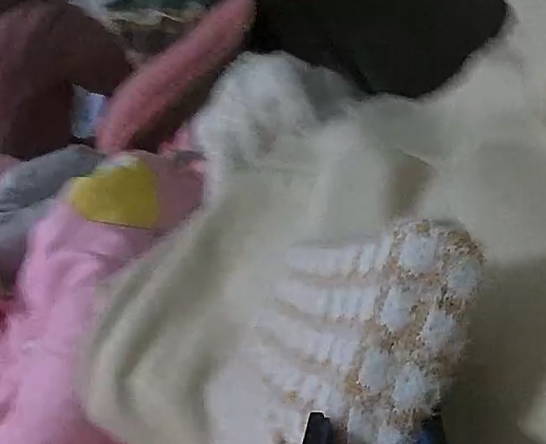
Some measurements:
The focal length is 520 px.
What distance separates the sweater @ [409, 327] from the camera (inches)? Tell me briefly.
Approximately 4.5 inches.
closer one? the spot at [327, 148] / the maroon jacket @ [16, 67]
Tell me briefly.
The spot at [327, 148].
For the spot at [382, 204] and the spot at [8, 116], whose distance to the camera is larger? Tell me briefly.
The spot at [8, 116] is further away.
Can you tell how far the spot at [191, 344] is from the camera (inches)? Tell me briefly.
About 11.8 inches.
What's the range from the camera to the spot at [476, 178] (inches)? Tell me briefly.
I'd say 7.6 inches.
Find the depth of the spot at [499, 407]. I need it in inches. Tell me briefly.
Around 5.0 inches.
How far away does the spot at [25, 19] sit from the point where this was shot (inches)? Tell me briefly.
Estimated at 36.5 inches.
